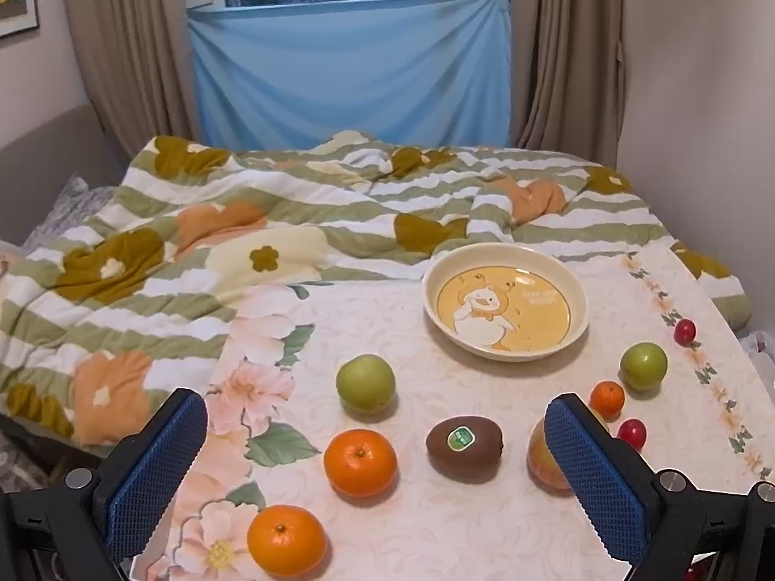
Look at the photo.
If I want to set a napkin beside the kiwi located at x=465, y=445 on the side away from the red cherry tomato located at x=639, y=437, which side of the kiwi is that in the image, right or left? Answer: left
The arm nudges the kiwi directly toward the red cherry tomato located at x=639, y=437. In which image direction does the kiwi move, left or right? Answer: right
